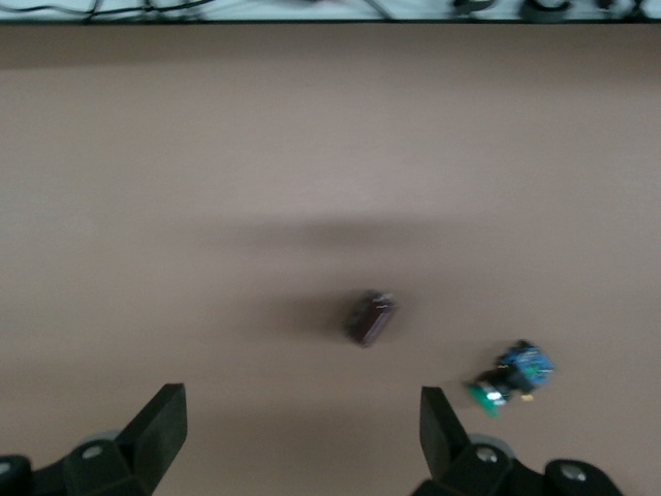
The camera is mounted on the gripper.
(1) Report the depth value at point column 422, row 113. I need it in inches. Tell me briefly.
Solution: The camera is 15.3 inches from point column 422, row 113.
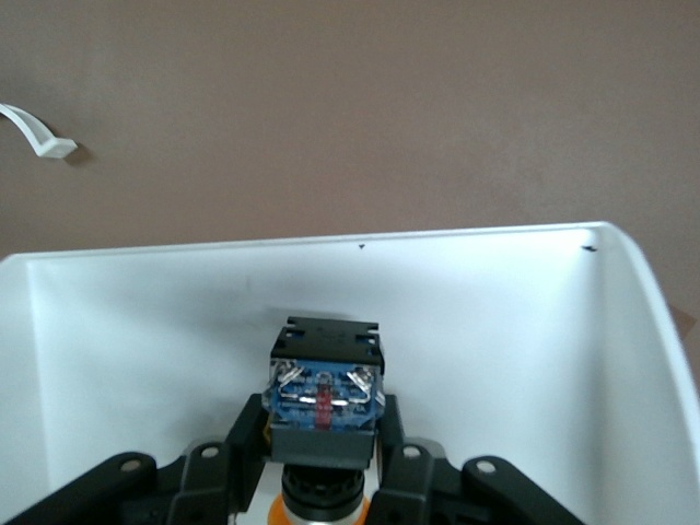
(2) Report the depth value at point column 56, row 295. I need it in inches. Tell me briefly.
Solution: The camera is 7.2 inches from point column 56, row 295.
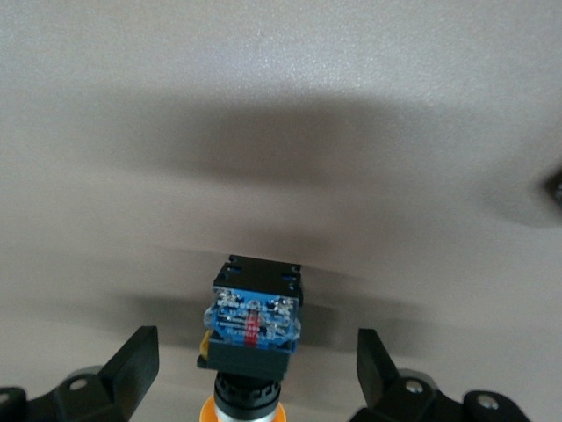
(3) Report the depth value at the button at column 254, row 338. I need it in inches. Tell me briefly.
Solution: The camera is 5.0 inches from the button at column 254, row 338.
